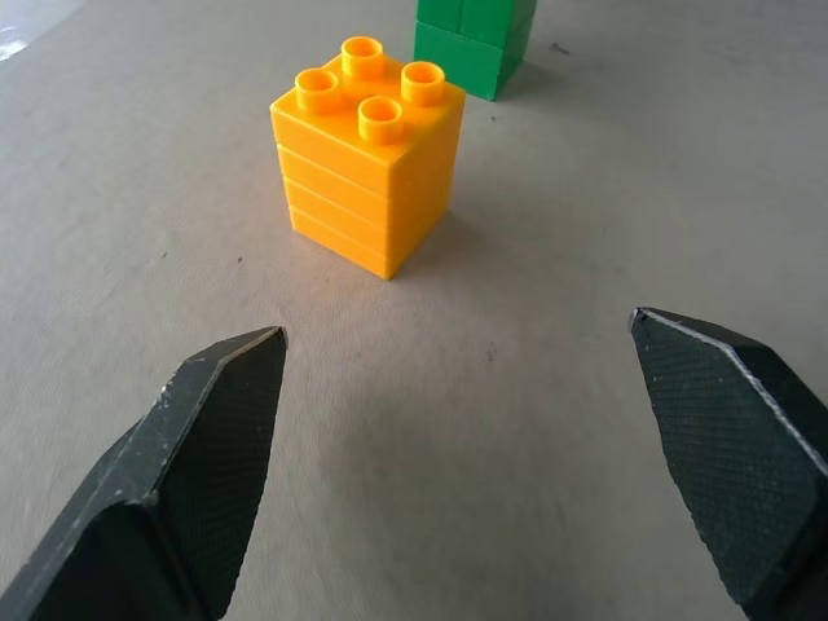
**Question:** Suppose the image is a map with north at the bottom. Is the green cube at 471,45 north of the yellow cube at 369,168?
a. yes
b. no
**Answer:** b. no

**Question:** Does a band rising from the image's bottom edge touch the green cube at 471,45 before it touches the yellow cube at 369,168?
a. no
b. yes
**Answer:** a. no

